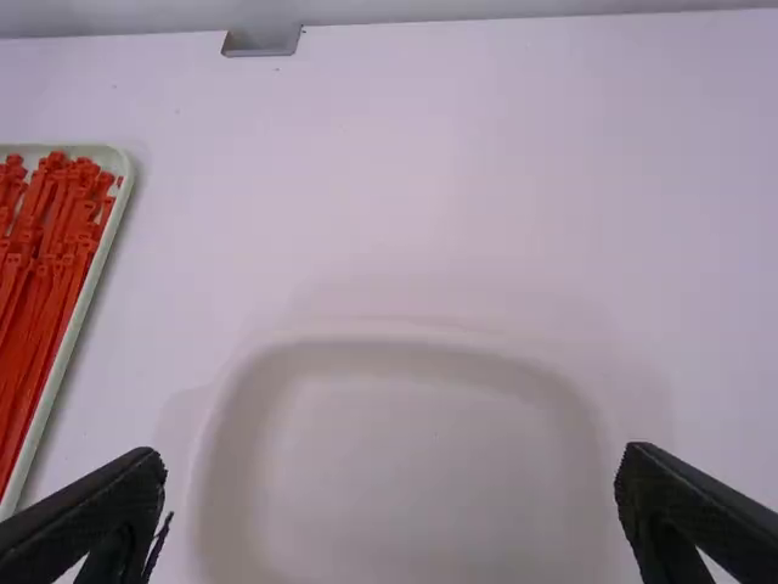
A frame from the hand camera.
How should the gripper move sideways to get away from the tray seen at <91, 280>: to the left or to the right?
Right.
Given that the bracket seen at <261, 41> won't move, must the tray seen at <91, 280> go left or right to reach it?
Right.
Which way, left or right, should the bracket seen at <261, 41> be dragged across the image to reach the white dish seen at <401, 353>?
Right.
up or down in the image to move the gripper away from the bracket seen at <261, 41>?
Down.
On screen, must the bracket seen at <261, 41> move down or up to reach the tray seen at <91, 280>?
Down.
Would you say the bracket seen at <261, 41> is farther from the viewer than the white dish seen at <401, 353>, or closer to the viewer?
Farther.
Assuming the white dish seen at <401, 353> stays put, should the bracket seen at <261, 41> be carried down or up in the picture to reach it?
Down.
